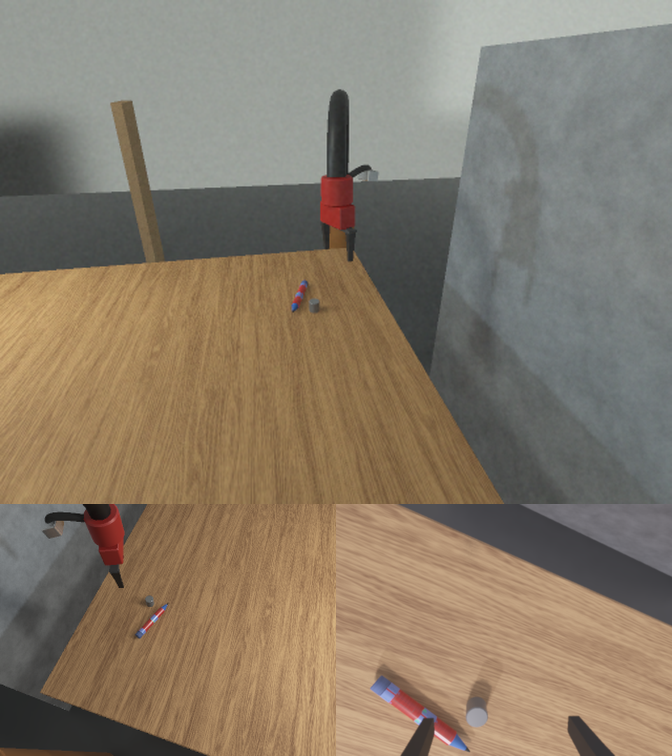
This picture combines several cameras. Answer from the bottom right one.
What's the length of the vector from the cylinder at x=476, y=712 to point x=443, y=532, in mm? About 186 millimetres.
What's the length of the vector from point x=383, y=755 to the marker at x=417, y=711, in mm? About 78 millimetres.
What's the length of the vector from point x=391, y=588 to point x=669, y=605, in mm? About 1395 millimetres.
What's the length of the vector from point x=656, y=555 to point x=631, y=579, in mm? About 175 millimetres.
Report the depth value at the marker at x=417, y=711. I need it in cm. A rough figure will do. About 27 centimetres.
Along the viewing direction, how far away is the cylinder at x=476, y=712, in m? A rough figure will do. About 0.27 metres.
